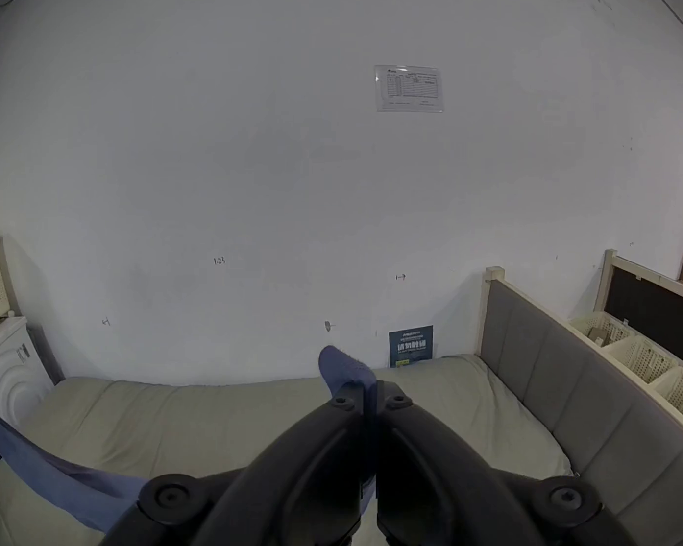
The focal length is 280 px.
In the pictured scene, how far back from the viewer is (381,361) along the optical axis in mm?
1070

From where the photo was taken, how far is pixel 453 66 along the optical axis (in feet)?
2.394

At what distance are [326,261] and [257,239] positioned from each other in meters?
0.238

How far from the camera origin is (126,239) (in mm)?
850

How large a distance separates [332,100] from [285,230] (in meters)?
0.443

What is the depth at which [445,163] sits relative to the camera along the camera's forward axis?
845mm

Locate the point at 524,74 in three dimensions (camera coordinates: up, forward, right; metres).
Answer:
(0.778, 0.730, 0.686)

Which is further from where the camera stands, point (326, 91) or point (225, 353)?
point (225, 353)

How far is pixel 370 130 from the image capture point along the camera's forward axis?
0.801 m

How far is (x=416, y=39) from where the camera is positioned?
693 millimetres

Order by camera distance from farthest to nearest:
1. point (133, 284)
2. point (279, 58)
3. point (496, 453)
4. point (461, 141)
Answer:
1. point (133, 284)
2. point (461, 141)
3. point (279, 58)
4. point (496, 453)

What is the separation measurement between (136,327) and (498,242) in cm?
150.0

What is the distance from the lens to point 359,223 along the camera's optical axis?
0.894 m

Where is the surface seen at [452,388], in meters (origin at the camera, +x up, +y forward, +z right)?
(-0.392, 0.832, 0.366)

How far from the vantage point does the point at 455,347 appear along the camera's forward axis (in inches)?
42.55

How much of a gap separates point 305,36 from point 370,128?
1.272ft

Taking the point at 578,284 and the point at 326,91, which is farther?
the point at 578,284

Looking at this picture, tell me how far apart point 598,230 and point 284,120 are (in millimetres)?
1483

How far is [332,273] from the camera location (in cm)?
94.2

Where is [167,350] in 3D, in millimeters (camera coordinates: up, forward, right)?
(-318, 994, -727)

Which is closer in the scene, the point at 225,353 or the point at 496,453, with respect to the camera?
the point at 496,453

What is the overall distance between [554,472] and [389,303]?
762mm

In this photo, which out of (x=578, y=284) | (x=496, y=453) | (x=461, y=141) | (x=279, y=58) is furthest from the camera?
(x=578, y=284)
